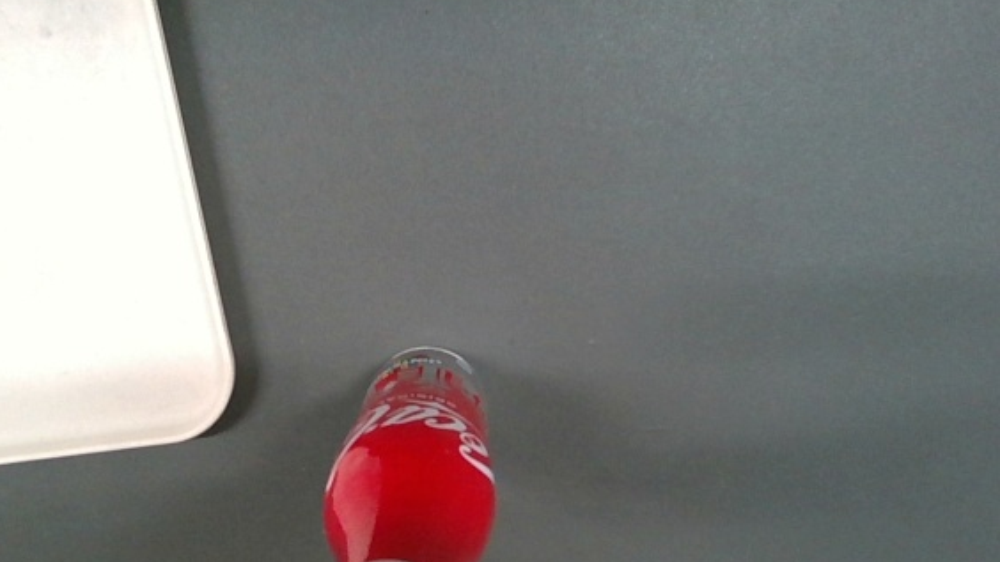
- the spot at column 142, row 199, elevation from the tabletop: 0.0 centimetres
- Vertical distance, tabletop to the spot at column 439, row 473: 12.0 centimetres
